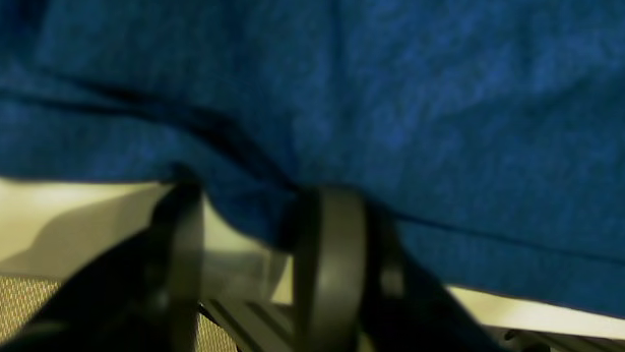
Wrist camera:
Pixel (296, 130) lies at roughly 12.3 cm from the camera.
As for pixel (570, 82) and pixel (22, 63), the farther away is pixel (570, 82).
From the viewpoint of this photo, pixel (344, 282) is 8.8 cm away.
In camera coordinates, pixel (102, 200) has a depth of 11.3 cm.
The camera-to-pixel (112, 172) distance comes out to 10.9 cm.
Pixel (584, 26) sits 15.0 cm from the camera.
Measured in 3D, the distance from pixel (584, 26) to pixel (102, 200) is 12.5 cm.
